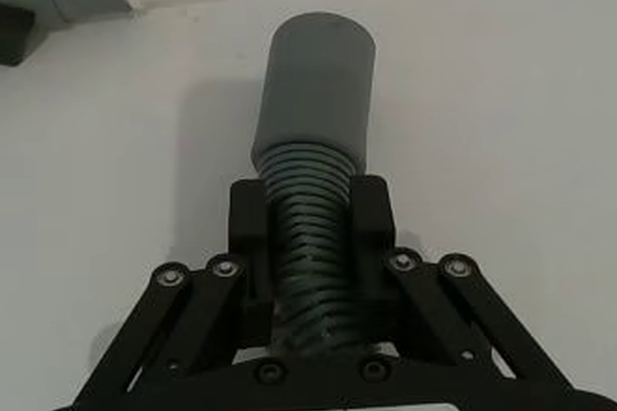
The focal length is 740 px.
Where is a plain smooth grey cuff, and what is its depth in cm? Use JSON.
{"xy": [315, 79], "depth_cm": 17.2}
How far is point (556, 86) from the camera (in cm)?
18.2
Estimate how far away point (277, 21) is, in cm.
19.5
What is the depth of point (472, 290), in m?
0.14
